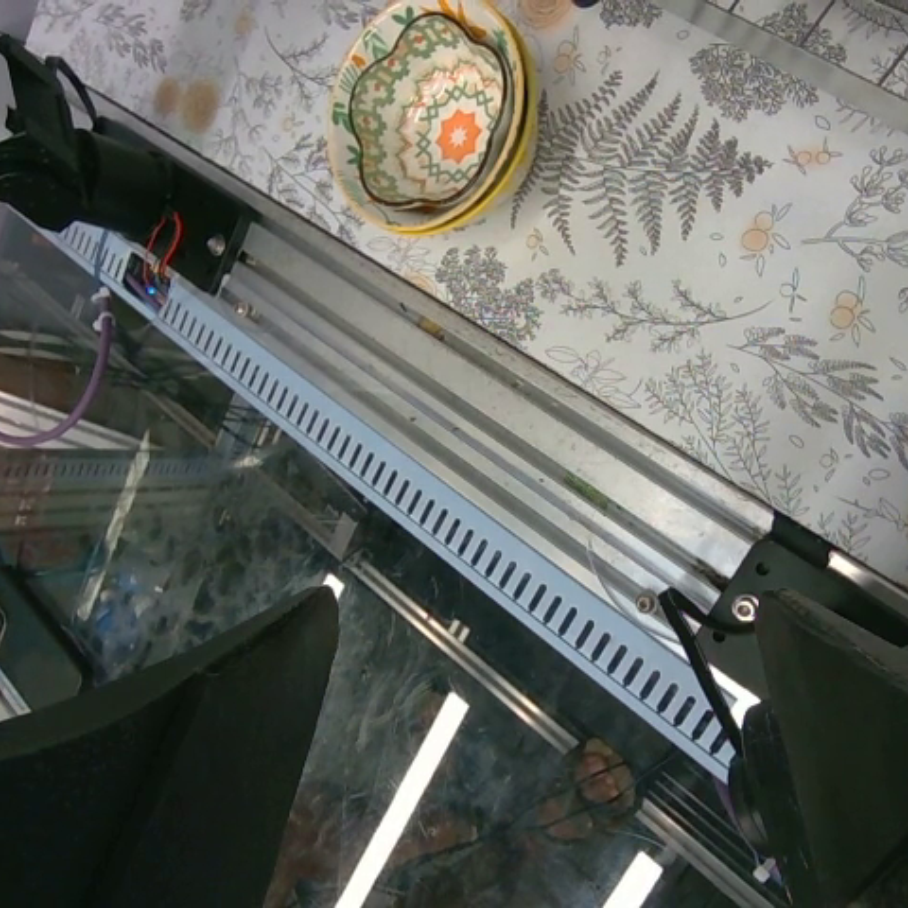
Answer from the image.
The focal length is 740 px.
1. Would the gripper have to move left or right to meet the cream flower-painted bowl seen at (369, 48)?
left
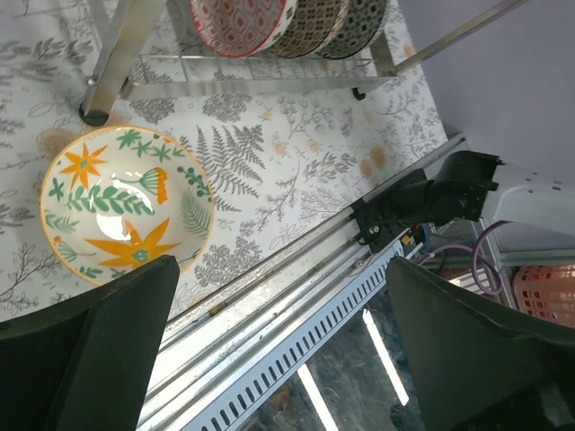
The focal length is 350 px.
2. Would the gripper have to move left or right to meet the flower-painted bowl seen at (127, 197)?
left
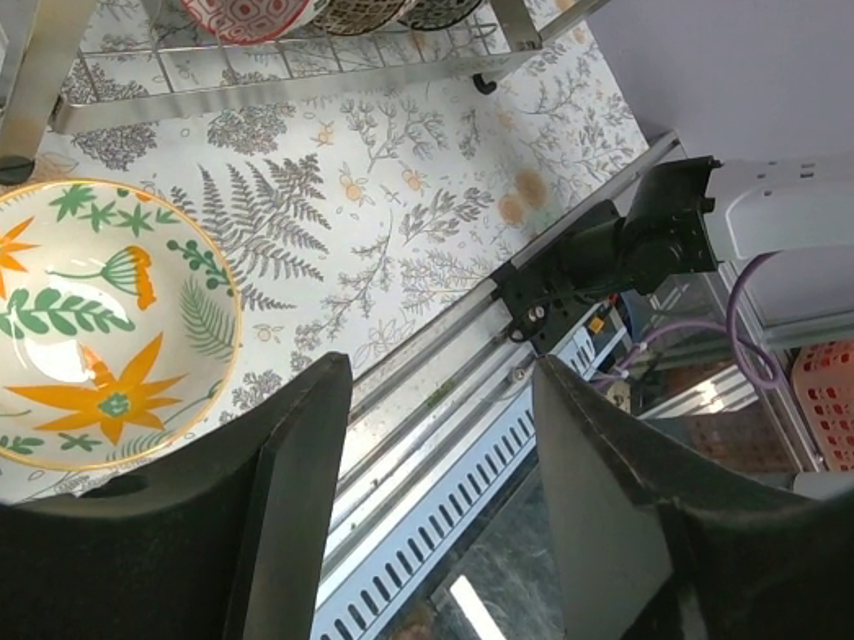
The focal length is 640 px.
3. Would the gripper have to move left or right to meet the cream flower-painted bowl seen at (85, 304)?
left
